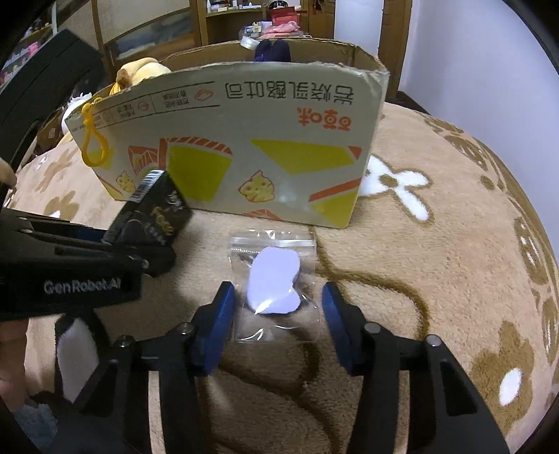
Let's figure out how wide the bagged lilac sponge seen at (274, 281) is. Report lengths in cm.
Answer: approx. 2.7cm
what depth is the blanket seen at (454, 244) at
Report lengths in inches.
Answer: approx. 5.2in
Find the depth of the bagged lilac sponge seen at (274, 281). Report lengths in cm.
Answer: approx. 11.8cm
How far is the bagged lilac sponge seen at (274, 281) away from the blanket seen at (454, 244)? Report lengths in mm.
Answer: approx. 147mm
